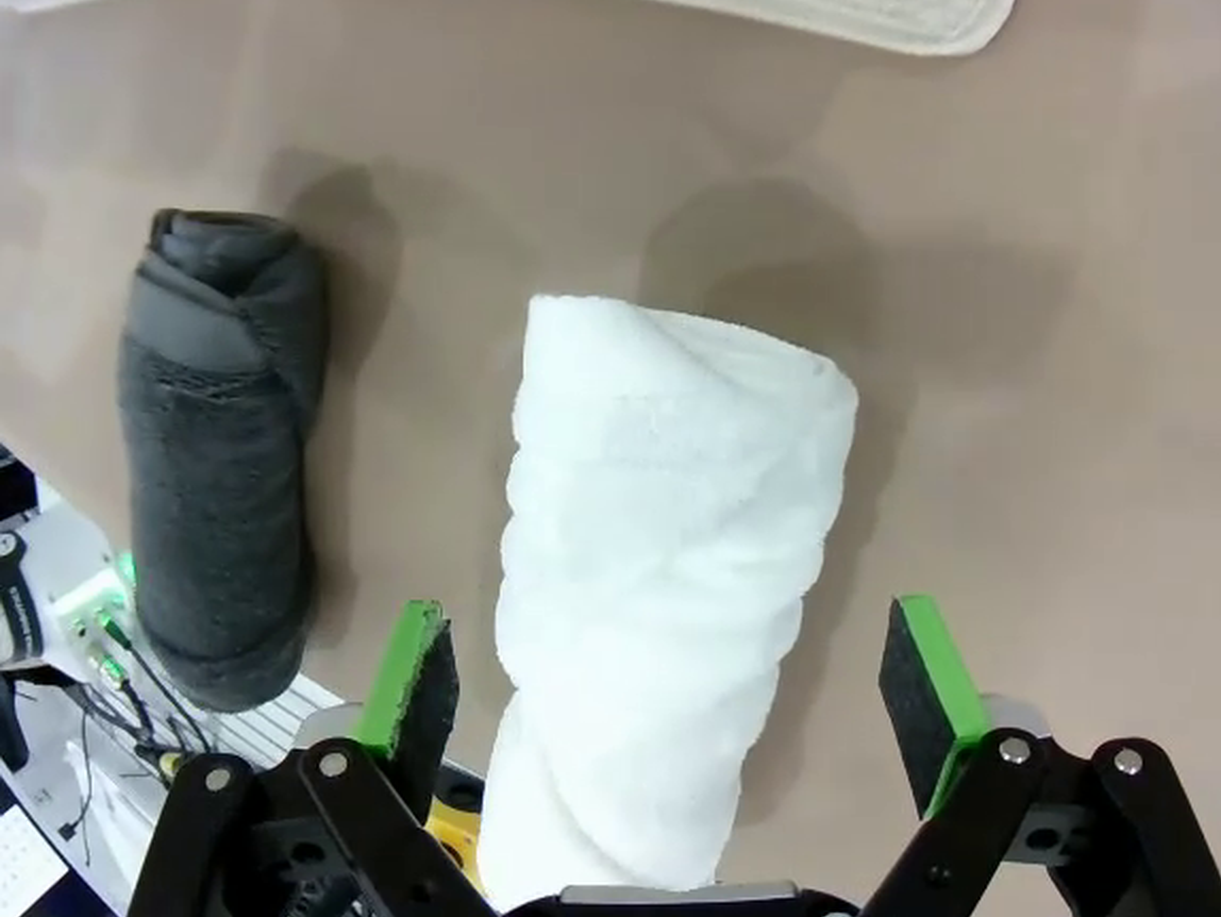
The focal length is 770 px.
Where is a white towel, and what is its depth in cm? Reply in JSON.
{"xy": [662, 584], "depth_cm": 16.5}
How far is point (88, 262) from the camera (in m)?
0.326
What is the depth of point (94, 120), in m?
0.302
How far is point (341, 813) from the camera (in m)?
0.086
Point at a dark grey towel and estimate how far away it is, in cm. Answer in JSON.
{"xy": [220, 460], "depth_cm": 22.7}
